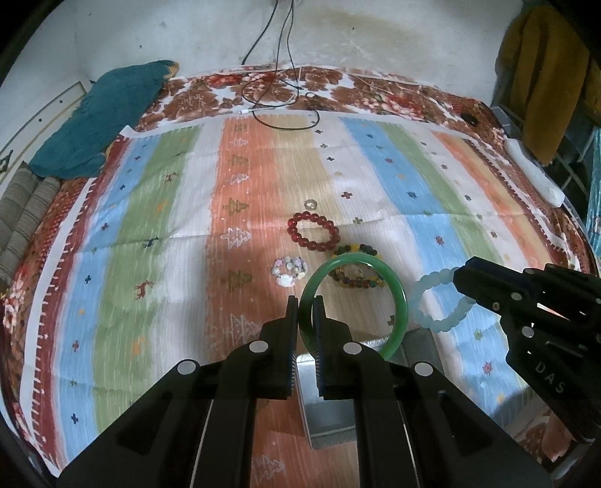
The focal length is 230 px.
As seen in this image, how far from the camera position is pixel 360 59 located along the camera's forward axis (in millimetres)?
714

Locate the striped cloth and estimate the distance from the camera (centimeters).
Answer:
(150,225), 32.1 centimeters

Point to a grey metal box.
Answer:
(331, 413)

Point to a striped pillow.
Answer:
(23, 218)

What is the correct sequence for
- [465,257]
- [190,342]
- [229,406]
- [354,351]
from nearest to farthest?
[229,406] < [354,351] < [190,342] < [465,257]

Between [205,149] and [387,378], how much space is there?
20.61 inches

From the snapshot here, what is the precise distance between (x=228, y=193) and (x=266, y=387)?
0.357 meters

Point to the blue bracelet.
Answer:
(425, 300)

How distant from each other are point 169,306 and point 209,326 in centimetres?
6.4

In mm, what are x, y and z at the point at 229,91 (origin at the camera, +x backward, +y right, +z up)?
(-619, -254, 526)

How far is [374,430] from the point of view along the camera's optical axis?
0.042 metres

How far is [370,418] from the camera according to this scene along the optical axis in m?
0.046

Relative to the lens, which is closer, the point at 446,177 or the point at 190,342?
the point at 190,342

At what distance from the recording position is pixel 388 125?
60.4 centimetres

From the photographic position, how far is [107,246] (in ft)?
0.951

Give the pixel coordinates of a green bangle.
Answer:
[399,297]

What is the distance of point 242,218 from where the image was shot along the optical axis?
0.343 meters

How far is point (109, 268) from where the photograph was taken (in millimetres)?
268

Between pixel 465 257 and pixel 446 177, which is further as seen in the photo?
pixel 446 177

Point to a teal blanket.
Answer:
(109,113)

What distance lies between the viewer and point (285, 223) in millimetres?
347

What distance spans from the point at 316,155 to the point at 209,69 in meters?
0.706

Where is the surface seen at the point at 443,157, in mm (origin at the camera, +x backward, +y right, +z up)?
(-541, 397, 258)
